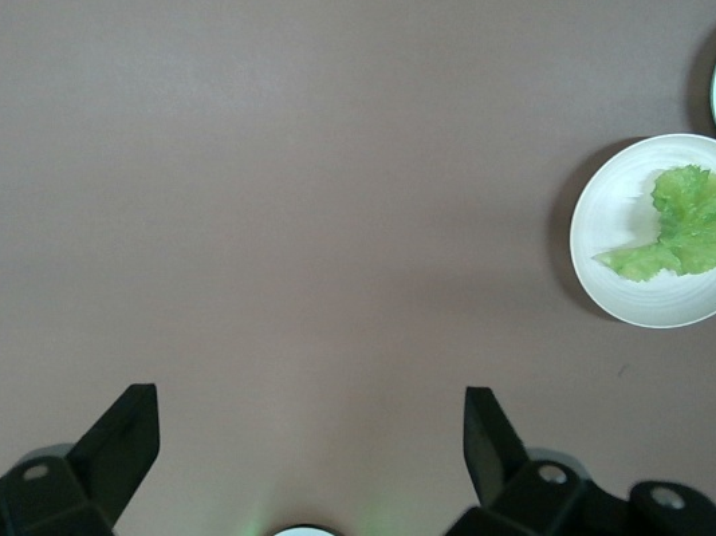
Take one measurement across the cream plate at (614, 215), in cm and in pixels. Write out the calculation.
Physical size ≈ 22.4 cm
Opposite edges: (669, 134), (669, 327)
Size in the image = 327 − 134 = 193 px
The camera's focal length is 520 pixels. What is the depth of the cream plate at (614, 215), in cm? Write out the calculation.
Depth = focal length × physical size / size in the image = 520 × 22.4 / 193 = 60.4 cm
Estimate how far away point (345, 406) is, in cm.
66.2
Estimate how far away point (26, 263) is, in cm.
64.5
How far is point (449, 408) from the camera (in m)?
0.658
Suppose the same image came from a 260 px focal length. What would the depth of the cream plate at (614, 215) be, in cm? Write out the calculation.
Depth = focal length × physical size / size in the image = 260 × 22.4 / 193 = 30.2 cm
